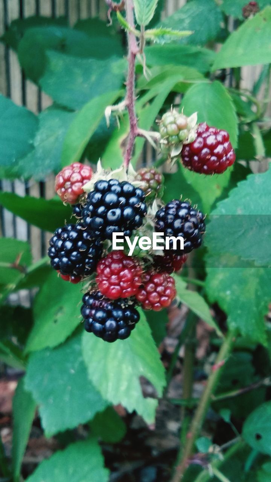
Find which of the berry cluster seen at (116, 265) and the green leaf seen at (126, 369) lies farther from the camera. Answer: green leaf
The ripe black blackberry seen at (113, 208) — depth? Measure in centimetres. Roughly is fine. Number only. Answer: 17
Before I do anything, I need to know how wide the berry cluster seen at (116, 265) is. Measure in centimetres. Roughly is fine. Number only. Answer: 5
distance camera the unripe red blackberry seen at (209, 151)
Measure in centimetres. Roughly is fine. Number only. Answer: 19
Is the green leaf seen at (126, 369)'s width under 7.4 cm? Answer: Yes
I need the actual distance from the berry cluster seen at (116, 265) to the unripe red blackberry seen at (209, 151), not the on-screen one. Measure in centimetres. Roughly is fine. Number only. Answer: 5
